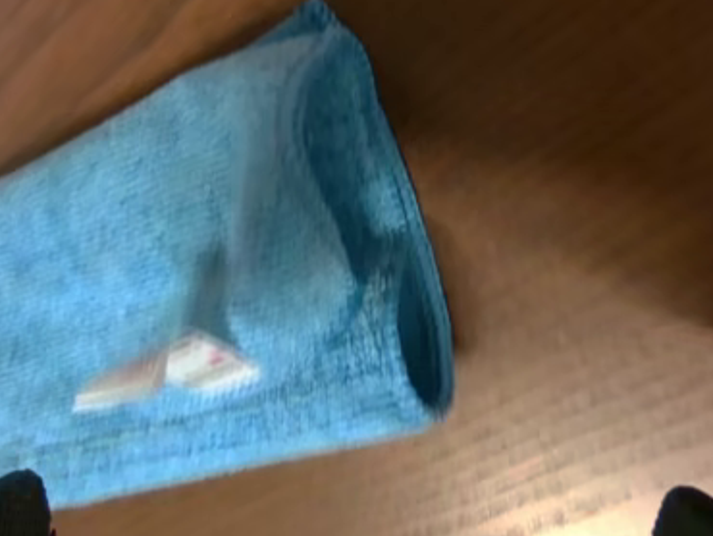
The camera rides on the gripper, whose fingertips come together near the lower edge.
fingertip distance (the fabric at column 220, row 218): 7.9cm.
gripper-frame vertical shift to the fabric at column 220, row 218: 2.8cm up.
